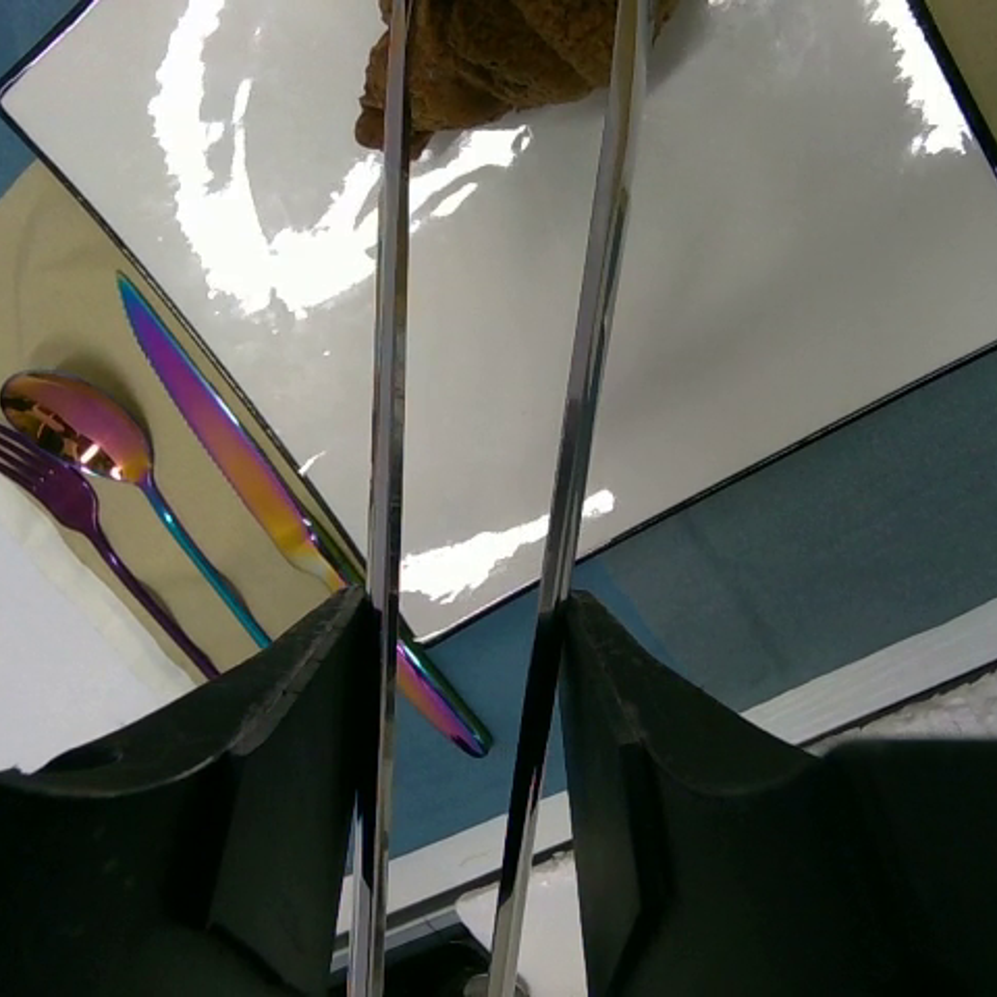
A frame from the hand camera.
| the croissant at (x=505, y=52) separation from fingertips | 4.7 in |
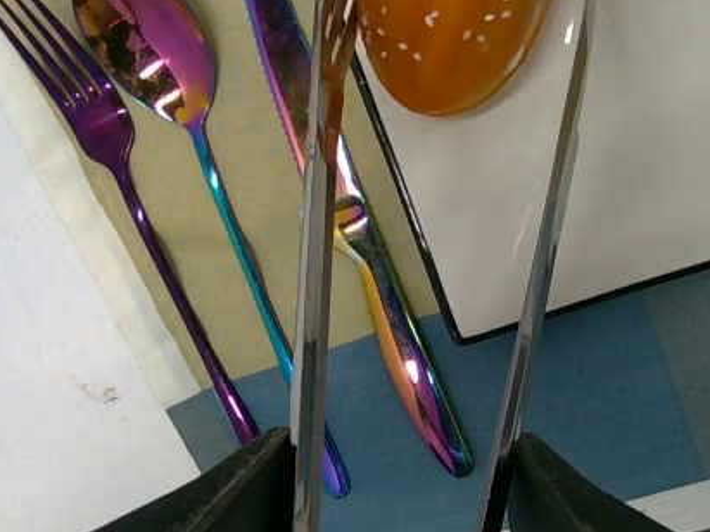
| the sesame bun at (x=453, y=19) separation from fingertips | 4.1 in |
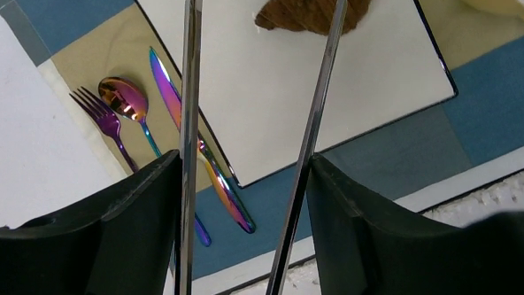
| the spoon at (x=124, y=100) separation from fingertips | 8.8 in |
